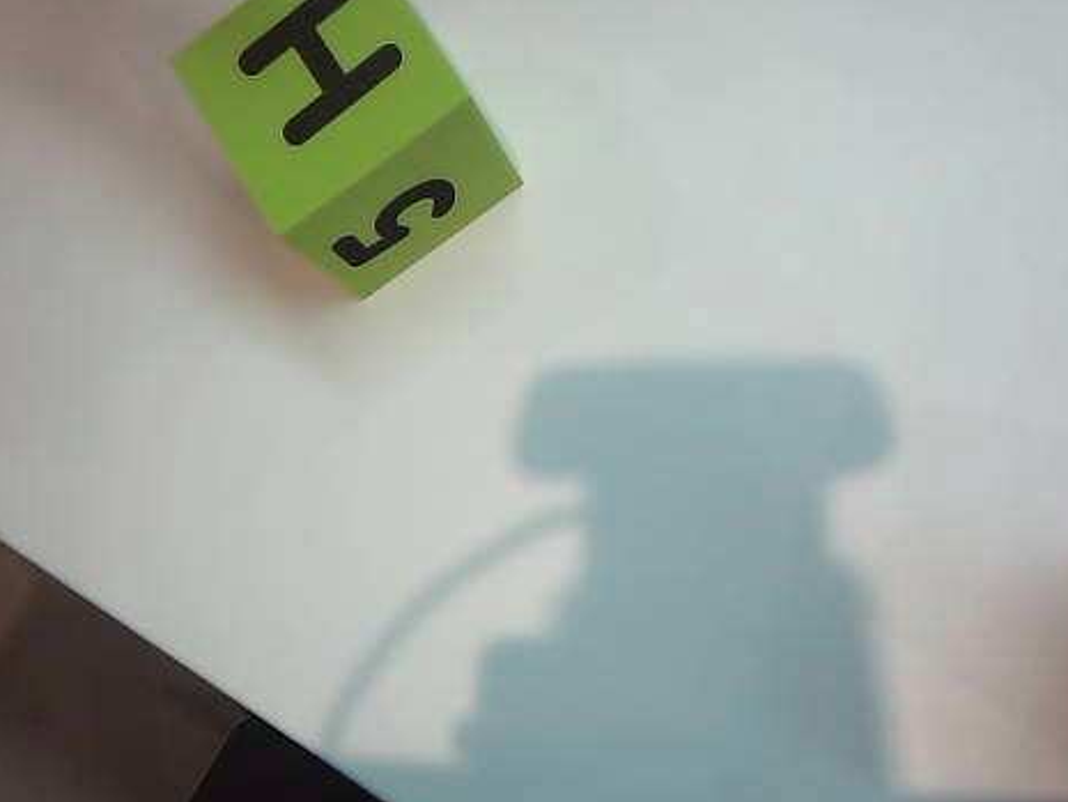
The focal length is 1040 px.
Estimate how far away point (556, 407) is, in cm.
25.9
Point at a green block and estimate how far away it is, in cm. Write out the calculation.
Position in the image: (364, 150)
Edges: (248, 189), (442, 50)
Apparent span = √((442 - 248)² + (189 - 50)²) = 239 px
True span ≈ 5.1 cm
Depth = focal length × true span / apparent span = 1040 × 5.1 / 239 = 22.2 cm
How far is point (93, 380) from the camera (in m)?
0.29
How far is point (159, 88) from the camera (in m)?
0.29
